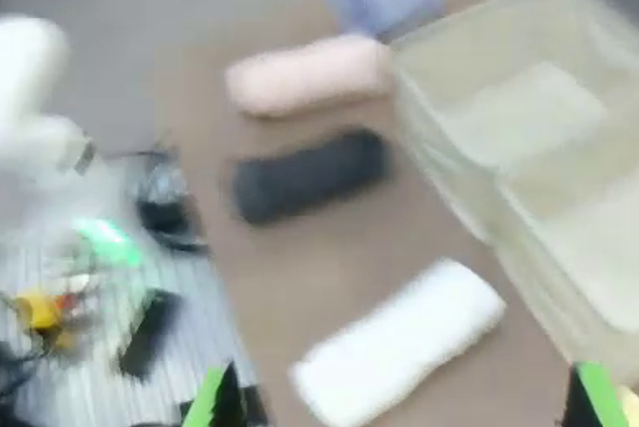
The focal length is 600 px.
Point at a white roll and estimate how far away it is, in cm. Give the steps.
Pixel: (361, 371)
Endpoints: (310, 407), (487, 284)
Size in the image = sqrt((487 - 310)^2 + (407 - 284)^2) = 216 px
Physical size: about 21.6 cm
Distance from the camera = focal length * physical size / size in the image = 600 * 21.6 / 216 = 60.0 cm
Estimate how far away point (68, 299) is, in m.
0.873
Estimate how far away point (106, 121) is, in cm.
231.1
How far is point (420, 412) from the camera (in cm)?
60.5
